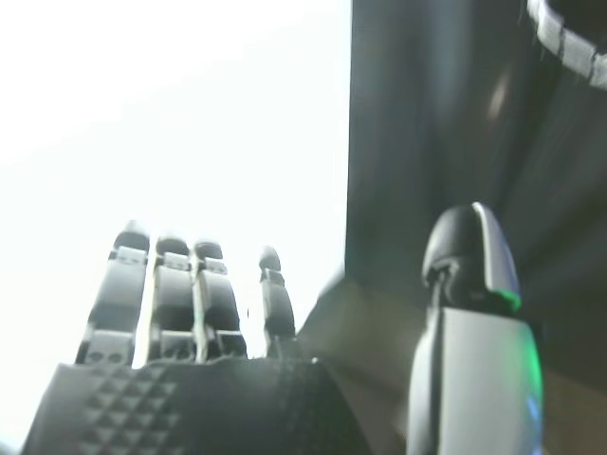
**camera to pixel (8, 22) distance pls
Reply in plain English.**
The camera sees pixel (8, 22) at a depth of 0.14 metres.

